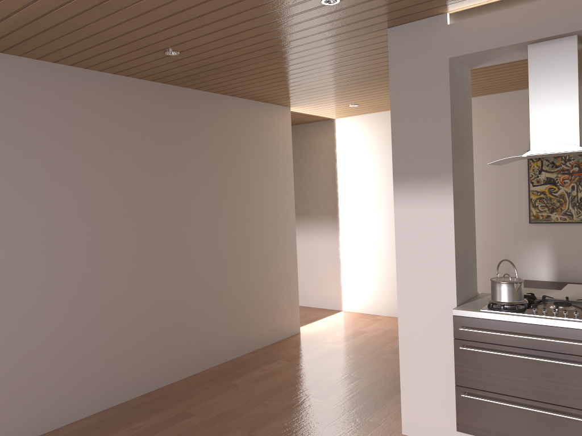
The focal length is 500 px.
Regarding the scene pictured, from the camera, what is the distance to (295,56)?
12.6 feet

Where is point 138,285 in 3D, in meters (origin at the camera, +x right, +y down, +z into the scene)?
(-1.30, 0.58, 4.28)

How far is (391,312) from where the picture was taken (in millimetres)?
6656

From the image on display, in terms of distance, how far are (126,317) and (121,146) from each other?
55.7 inches

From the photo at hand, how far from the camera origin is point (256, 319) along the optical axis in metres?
5.46

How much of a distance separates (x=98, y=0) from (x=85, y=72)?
1.42m

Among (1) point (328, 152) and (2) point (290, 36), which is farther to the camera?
(1) point (328, 152)

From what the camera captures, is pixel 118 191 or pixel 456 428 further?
pixel 118 191

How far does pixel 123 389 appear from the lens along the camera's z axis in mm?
4161

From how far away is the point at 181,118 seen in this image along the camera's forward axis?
4.67 metres

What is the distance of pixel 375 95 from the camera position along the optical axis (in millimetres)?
5461

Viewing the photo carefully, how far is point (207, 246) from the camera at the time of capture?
16.1ft

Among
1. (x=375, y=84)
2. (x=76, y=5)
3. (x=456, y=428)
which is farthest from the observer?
(x=375, y=84)

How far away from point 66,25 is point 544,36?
272 centimetres

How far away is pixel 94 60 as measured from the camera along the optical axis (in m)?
3.71

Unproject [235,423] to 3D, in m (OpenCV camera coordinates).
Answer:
(-0.41, 1.50, 3.67)

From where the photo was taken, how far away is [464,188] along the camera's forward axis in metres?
3.25

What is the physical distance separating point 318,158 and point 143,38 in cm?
420

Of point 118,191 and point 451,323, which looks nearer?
point 451,323

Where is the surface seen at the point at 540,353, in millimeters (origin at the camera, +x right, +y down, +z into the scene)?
(1369, 746, 2762)

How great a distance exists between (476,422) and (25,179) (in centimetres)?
338

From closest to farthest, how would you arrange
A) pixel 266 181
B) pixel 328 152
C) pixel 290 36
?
pixel 290 36
pixel 266 181
pixel 328 152

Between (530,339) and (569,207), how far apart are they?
10.1 feet
